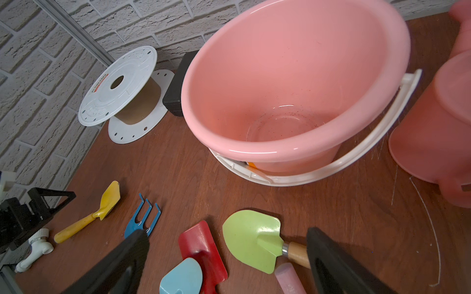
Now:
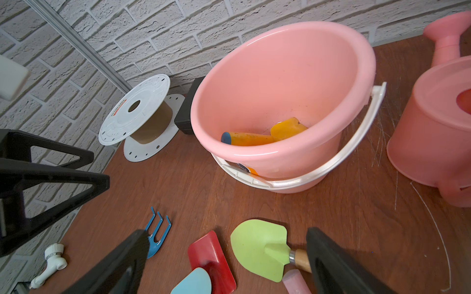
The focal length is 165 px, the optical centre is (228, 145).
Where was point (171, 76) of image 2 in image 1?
[158, 49]
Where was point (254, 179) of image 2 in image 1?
[252, 173]
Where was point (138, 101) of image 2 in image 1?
[122, 77]
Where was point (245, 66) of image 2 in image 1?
[243, 41]
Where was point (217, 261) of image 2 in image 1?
[208, 250]
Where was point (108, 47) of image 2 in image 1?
[82, 9]
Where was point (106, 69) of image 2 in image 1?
[83, 37]
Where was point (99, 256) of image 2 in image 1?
[87, 241]
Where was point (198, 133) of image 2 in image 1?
[190, 121]
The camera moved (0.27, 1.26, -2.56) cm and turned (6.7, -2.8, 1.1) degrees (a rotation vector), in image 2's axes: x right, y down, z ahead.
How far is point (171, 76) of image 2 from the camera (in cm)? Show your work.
Same point in image 1: (158, 49)
Lens distortion: small, but non-square pixels can throw off triangulation
Depth by eye ≈ 65.9 cm
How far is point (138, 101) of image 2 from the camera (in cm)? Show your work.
Same point in image 1: (122, 77)
Lens distortion: small
Corrected for the turn = (122, 77) rotated by (-6.7, 2.8, -1.1) degrees = (136, 102)
Parallax in x = 136 − 138 = -2 px, too small to triangulate
Depth by eye ≈ 59.4 cm
